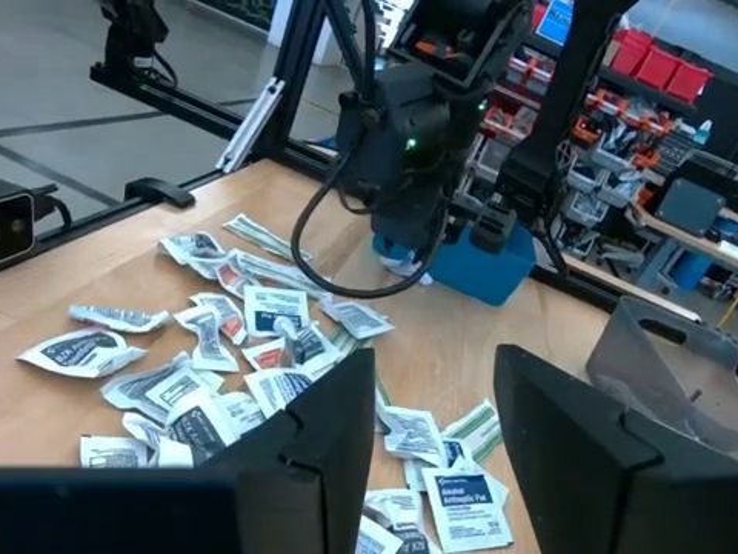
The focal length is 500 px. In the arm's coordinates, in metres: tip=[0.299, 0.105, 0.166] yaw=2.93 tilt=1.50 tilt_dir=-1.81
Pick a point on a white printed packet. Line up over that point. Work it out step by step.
White printed packet: at (125, 320)
Spot straight below the gripper: below the picture
Offset right in the picture ≈ -0.138 m
Offset up in the picture ≈ 0.189 m
Picture right, in the arm's axes = (cos(yaw), sin(yaw)) = (cos(2.93), sin(2.93)) = (-0.978, 0.210)
Picture up, in the arm's axes = (-sin(yaw), cos(yaw)) = (-0.210, -0.978)
Move = offset right × picture right + offset up × picture up = -0.138 × (-0.978, 0.210) + 0.189 × (-0.210, -0.978) = (0.095, -0.214) m
New position = tip + move = (0.299, 0.105) + (0.095, -0.214) = (0.394, -0.109) m
Length of the move = √(0.095² + (-0.214)²) = 0.234 m
Lined up to begin with (within 0.02 m)? 0.234 ≥ 0.02, so no
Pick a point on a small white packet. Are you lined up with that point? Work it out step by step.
Small white packet: at (206, 299)
Spot straight below the gripper: below the picture
Offset right in the picture ≈ -0.103 m
Offset up in the picture ≈ 0.246 m
Picture right, in the arm's axes = (cos(yaw), sin(yaw)) = (cos(2.93), sin(2.93)) = (-0.978, 0.210)
Picture up, in the arm's axes = (-sin(yaw), cos(yaw)) = (-0.210, -0.978)
Move = offset right × picture right + offset up × picture up = -0.103 × (-0.978, 0.210) + 0.246 × (-0.210, -0.978) = (0.049, -0.262) m
New position = tip + move = (0.299, 0.105) + (0.049, -0.262) = (0.348, -0.157) m
Length of the move = √(0.049² + (-0.262)²) = 0.267 m
Lined up (within 0.02 m)? 0.267 ≥ 0.02, so no
